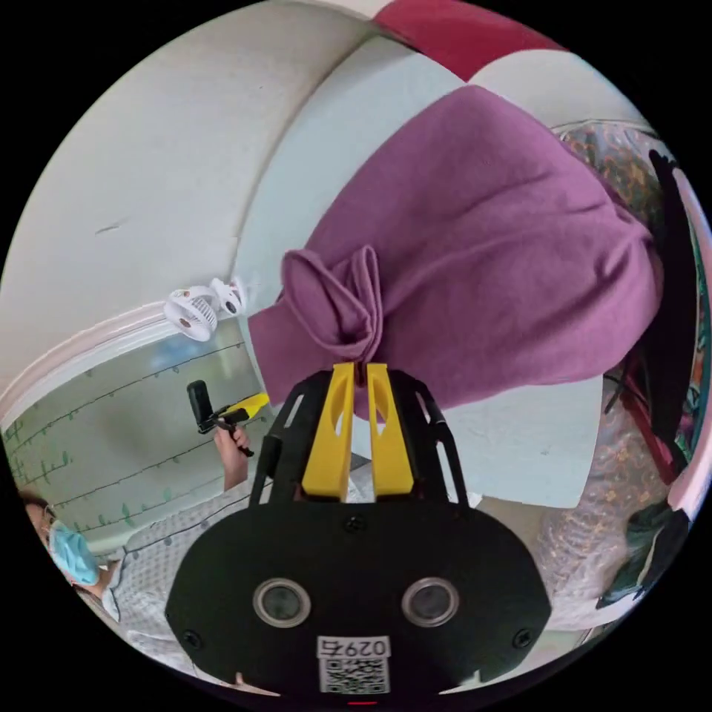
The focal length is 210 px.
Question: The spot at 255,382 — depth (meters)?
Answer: 0.97 meters.

